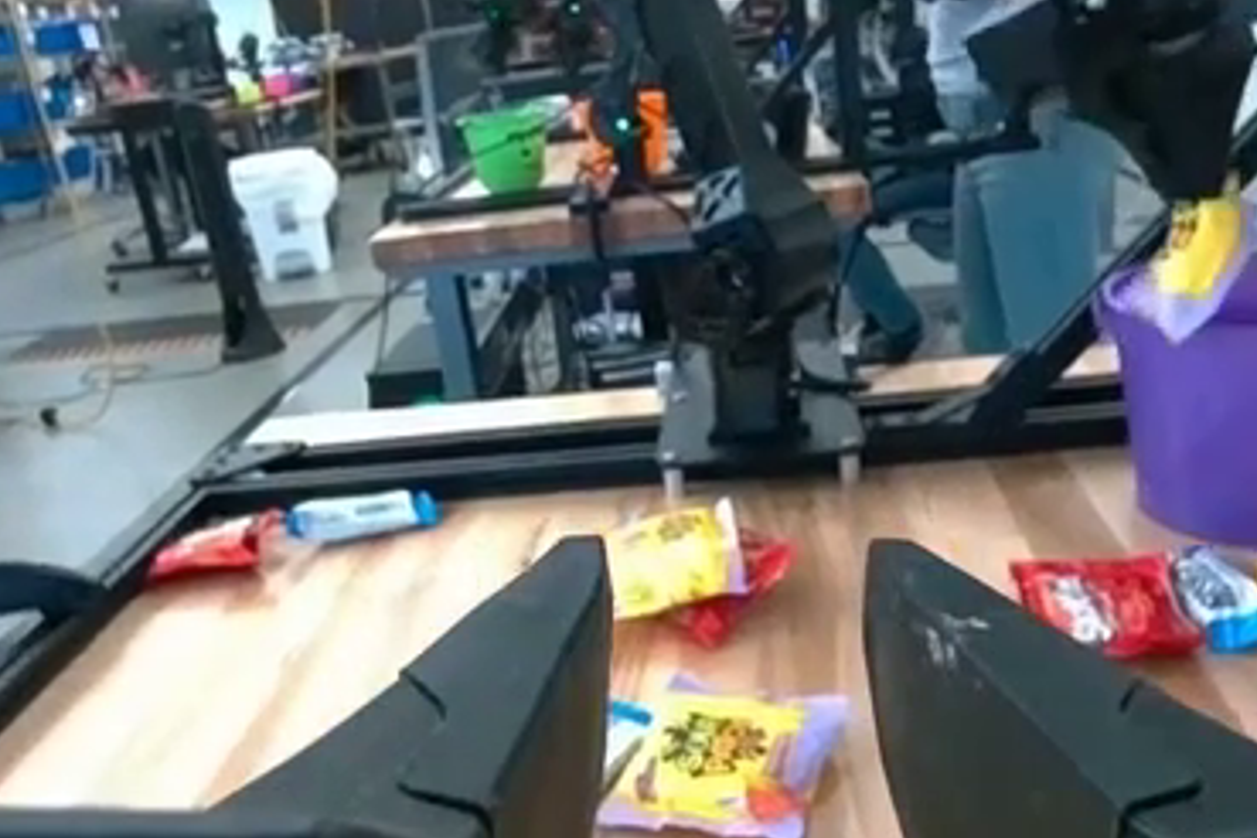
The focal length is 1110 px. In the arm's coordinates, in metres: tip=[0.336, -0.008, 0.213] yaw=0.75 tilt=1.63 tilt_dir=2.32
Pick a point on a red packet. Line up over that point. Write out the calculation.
Red packet: pixel (1105, 601)
Going straight down, the gripper lands: below the picture
Offset right in the picture: about 0.168 m
Offset up in the picture: about 0.344 m
Picture right, in the arm's axes = (cos(yaw), sin(yaw)) = (cos(0.75), sin(0.75)) = (0.732, 0.682)
Picture up, in the arm's axes = (-sin(yaw), cos(yaw)) = (-0.682, 0.732)
Move = offset right * picture right + offset up * picture up = 0.168 * (0.732, 0.682) + 0.344 * (-0.682, 0.732) = (-0.112, 0.366) m
Goal = tip + move = (0.336, -0.008) + (-0.112, 0.366) = (0.224, 0.358) m
Distance to move = sqrt((-0.112)^2 + 0.366^2) = 0.383 m
Lined up before moving (within 0.02 m)? 0.383 >= 0.02, so no
